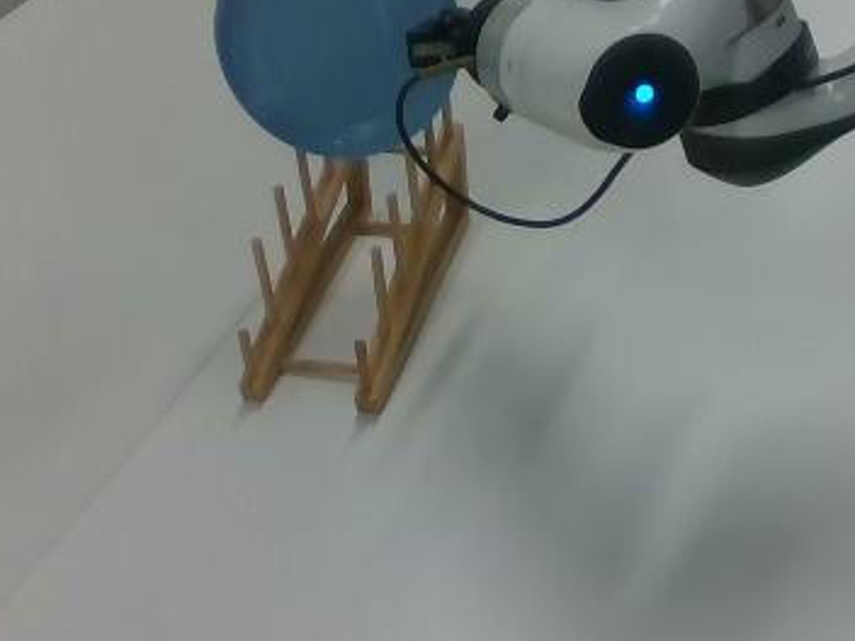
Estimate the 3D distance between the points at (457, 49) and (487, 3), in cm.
4.1
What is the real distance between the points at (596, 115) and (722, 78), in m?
0.102
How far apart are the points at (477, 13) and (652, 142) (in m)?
0.219
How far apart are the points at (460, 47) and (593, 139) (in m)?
0.208
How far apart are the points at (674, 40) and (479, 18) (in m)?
0.212
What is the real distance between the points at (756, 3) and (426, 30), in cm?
28.1
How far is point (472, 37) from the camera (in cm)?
102.7
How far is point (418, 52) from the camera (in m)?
1.083
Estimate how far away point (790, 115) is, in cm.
92.8
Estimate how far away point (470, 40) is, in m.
1.030
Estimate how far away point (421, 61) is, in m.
1.087
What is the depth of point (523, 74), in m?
0.922
